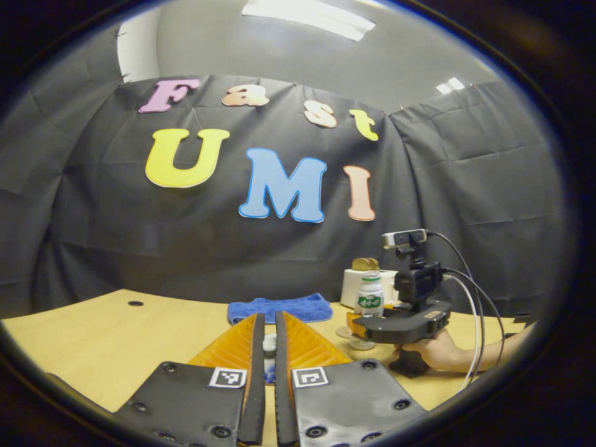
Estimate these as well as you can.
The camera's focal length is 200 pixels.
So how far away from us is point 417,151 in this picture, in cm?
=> 104.5 centimetres
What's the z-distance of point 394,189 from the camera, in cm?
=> 103.9 centimetres
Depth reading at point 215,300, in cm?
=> 64.9 centimetres
